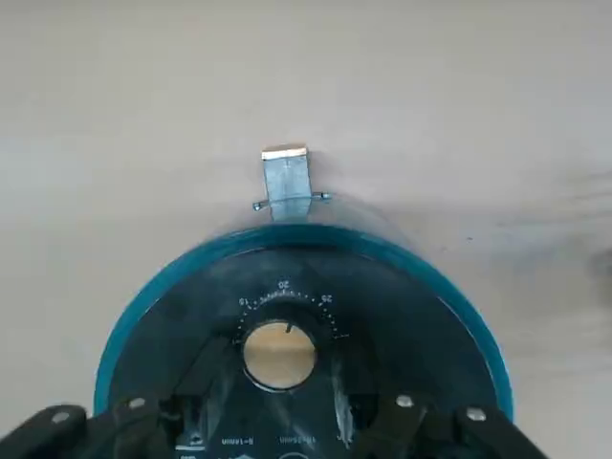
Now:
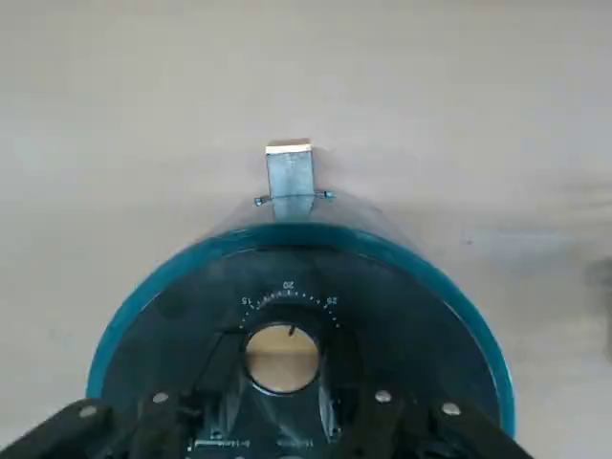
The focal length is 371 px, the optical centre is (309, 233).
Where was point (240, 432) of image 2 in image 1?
[243, 430]
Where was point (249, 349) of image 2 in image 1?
[247, 346]
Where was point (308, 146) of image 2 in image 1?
[304, 150]
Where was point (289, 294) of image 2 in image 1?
[284, 293]
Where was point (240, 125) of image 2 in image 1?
[237, 132]
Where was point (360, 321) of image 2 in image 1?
[356, 318]
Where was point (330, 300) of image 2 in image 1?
[325, 298]
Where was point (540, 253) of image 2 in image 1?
[539, 248]
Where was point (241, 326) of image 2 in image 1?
[239, 326]
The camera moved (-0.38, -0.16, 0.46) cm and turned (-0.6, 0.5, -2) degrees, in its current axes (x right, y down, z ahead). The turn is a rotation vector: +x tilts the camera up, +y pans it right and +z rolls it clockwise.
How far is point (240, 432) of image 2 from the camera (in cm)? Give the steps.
Match in image 1: (243, 430)
Lens distortion: small
With the camera's turn undone = (243, 430) rotated by (0.6, -0.5, 2) degrees = (233, 423)
Disparity in y = 423 - 432 = -9 px, too small to triangulate
Estimated depth ~ 17.5 cm
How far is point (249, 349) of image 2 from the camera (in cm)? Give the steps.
Match in image 1: (247, 346)
Lens distortion: small
With the camera's turn undone = (247, 346) rotated by (0.6, -0.5, 2) degrees = (240, 340)
Disparity in x = 240 - 249 = -9 px, too small to triangulate
Estimated depth ~ 14.7 cm
